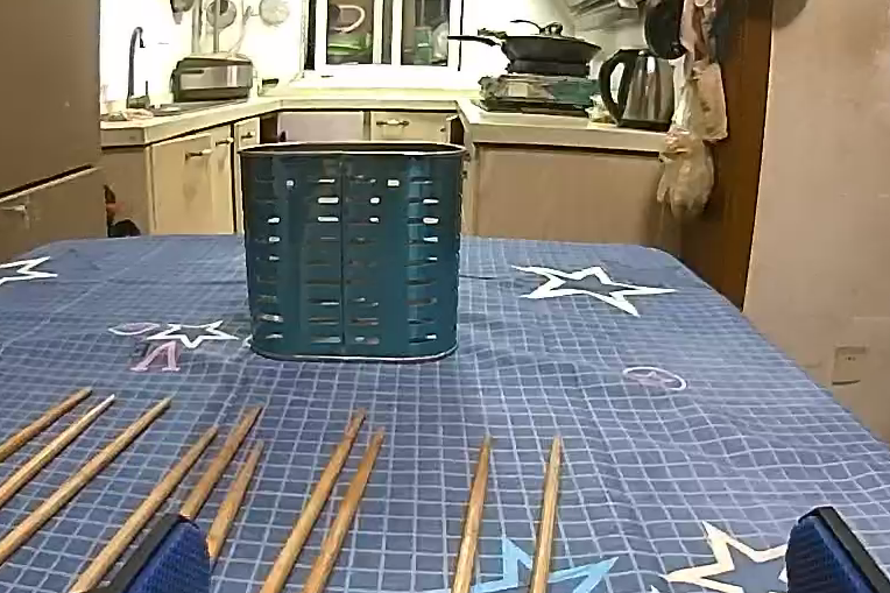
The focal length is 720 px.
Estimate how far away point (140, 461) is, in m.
0.333
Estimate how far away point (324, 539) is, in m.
0.284
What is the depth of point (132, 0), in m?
2.378
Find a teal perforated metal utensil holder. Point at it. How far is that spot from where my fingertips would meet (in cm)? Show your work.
Where the fingertips would meet: at (500, 504), depth ≈ 12.9 cm
Teal perforated metal utensil holder: at (352, 231), depth ≈ 45.0 cm
Forward = object depth − fingertip depth = 45.0 − 12.9 = 32.1 cm
Right of the fingertips ≈ -9.2 cm
Down from the fingertips ≈ -8.5 cm
Total distance = √(forward² + right² + down²) = √(32.1² + (-9.2)² + (-8.5)²) = 34.5 cm
